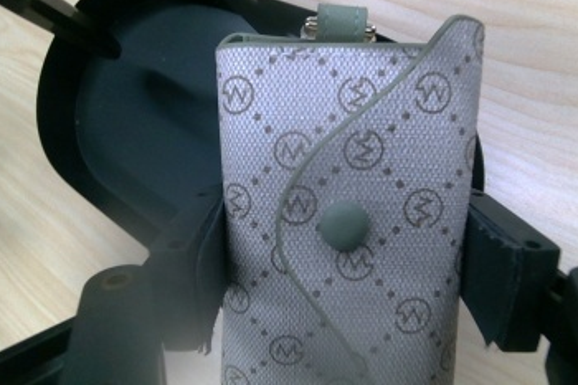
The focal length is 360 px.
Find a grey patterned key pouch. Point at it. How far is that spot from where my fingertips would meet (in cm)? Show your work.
Where the fingertips would meet: at (331, 207), depth ≈ 11.2 cm
Grey patterned key pouch: at (349, 212), depth ≈ 7.5 cm
Ahead = object depth - fingertip depth = 7.5 - 11.2 = -3.7 cm
Right of the fingertips ≈ 0.1 cm
Down from the fingertips ≈ -0.1 cm
Distance = √(ahead² + right² + down²) = √((-3.7)² + 0.1² + (-0.1)²) = 3.7 cm
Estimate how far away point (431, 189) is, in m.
0.074
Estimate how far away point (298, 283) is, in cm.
7.9
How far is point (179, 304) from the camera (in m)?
0.068
